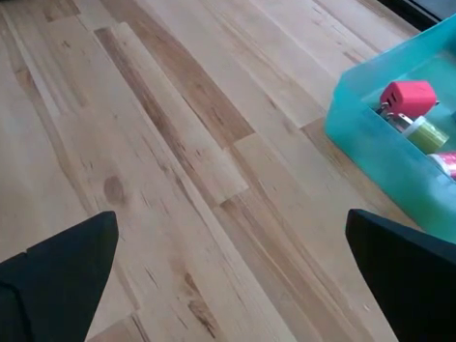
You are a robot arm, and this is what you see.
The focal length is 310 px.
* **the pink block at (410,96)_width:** 1.5 inches.
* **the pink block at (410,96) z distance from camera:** 12.8 inches.
